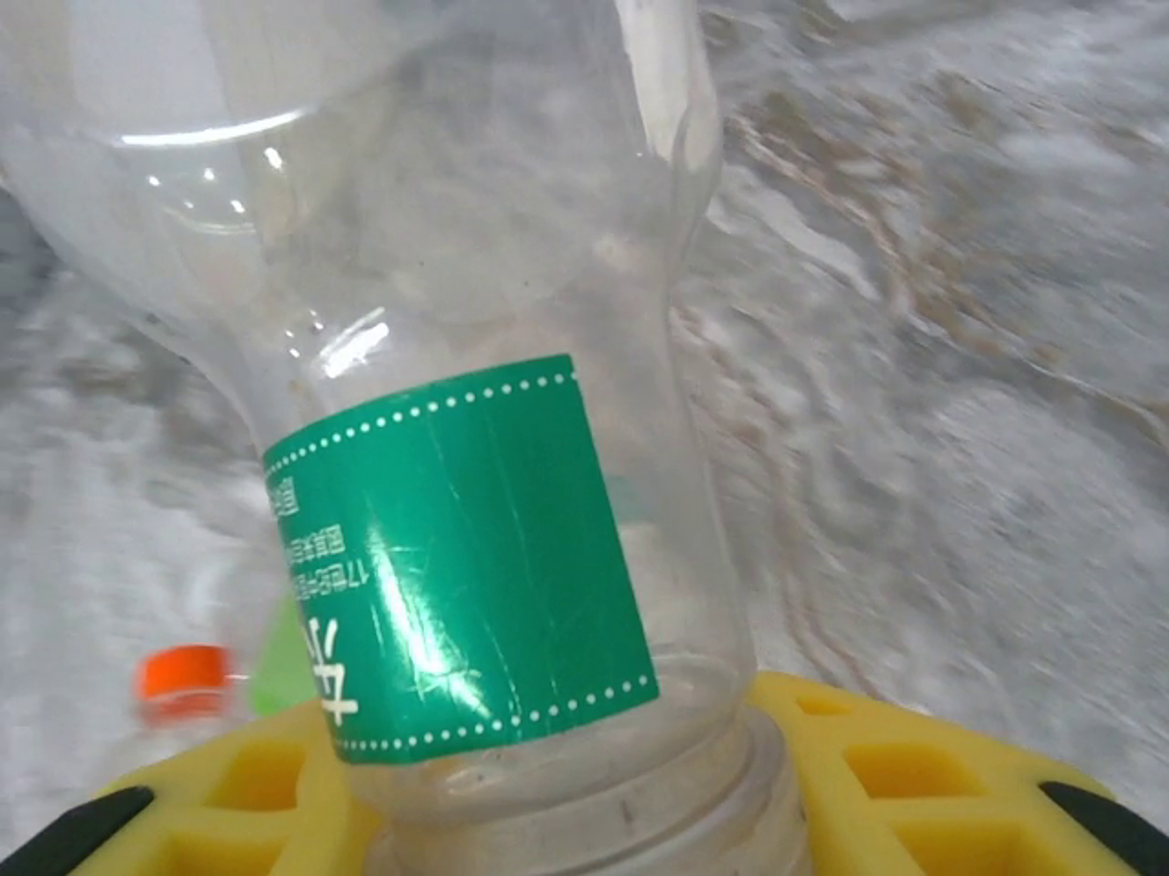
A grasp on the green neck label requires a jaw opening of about 0.03 metres.
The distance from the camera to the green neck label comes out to 0.06 metres.
